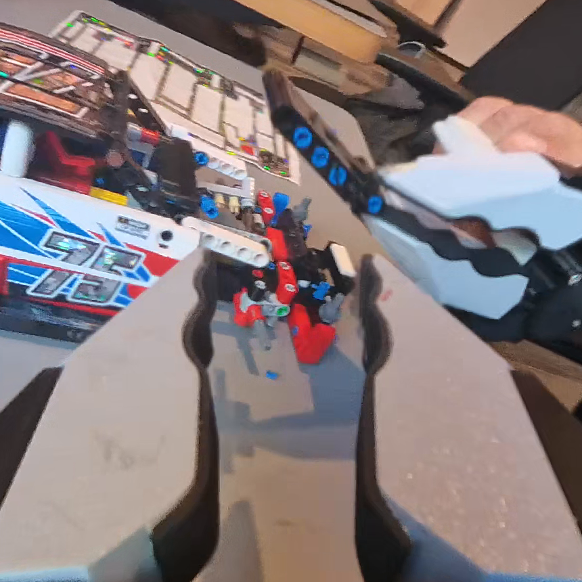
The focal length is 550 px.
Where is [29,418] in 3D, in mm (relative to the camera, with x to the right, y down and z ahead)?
(-40, 20, 83)

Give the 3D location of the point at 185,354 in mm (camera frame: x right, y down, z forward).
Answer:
(-19, 12, 96)

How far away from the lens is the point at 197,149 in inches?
10.77

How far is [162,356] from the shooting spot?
9.5 cm

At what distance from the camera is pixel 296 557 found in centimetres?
18.4

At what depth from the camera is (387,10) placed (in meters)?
1.277

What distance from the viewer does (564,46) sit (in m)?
1.057

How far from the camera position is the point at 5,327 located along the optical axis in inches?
7.80

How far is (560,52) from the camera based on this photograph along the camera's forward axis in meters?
1.060

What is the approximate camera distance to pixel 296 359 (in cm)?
26.1

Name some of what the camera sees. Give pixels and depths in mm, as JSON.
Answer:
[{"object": "printed sheet", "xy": [203, 94], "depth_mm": 456}]
